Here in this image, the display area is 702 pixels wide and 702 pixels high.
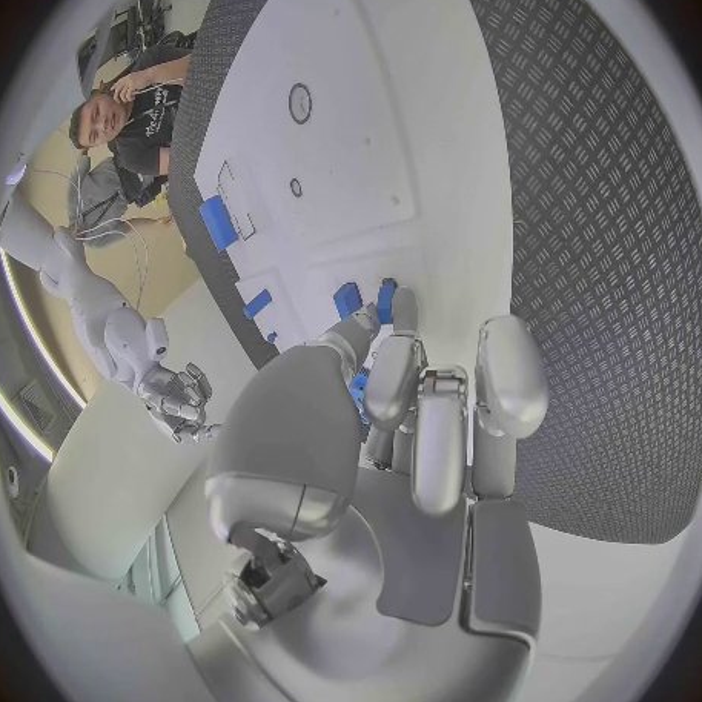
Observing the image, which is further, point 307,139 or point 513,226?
point 307,139

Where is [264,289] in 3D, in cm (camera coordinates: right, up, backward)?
(-11.0, 6.2, -25.1)

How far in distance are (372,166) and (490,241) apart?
72 mm

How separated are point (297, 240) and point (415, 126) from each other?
0.413 ft

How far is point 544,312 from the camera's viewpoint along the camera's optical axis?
0.09 meters

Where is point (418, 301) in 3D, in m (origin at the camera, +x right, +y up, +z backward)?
(0.045, 0.027, -0.135)

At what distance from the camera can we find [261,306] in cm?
24.8

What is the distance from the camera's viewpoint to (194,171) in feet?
0.80

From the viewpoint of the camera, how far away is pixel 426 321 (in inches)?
5.56

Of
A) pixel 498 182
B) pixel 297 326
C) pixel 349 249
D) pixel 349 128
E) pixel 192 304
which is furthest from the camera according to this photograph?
pixel 192 304

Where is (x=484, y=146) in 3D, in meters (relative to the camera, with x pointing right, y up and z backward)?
(0.060, 0.075, -0.067)

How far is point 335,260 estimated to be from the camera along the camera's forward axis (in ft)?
0.53

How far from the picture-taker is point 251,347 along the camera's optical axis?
0.55 m

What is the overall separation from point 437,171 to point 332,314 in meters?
0.14

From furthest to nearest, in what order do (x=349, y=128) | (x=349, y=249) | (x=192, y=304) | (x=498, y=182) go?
1. (x=192, y=304)
2. (x=349, y=249)
3. (x=349, y=128)
4. (x=498, y=182)

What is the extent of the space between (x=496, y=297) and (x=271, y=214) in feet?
0.65

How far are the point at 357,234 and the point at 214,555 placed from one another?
1.64 m

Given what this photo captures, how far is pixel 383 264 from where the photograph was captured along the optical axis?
0.446 feet

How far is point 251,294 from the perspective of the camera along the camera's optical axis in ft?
0.96

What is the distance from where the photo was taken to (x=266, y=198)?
6.75 inches

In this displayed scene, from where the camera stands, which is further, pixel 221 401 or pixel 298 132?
pixel 221 401

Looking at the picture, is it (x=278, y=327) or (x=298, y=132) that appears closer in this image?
(x=298, y=132)

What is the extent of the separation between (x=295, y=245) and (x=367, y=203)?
3.57 inches
